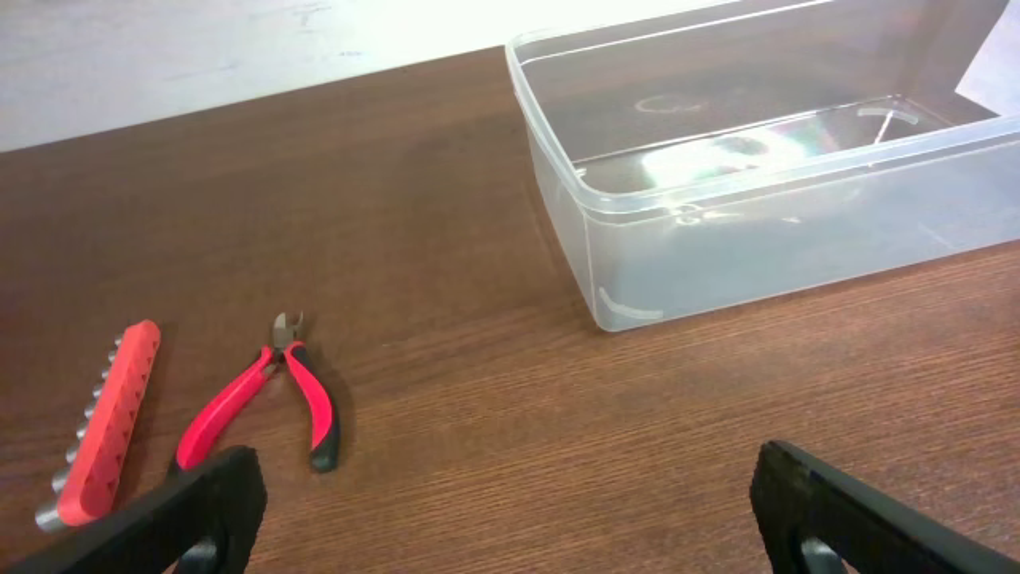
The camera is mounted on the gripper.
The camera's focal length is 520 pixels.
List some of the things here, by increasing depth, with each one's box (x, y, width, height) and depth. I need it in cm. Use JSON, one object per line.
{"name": "red pliers", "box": [169, 313, 170, 161], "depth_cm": 26.0}
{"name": "clear plastic container", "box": [507, 0, 513, 330], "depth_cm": 37.6}

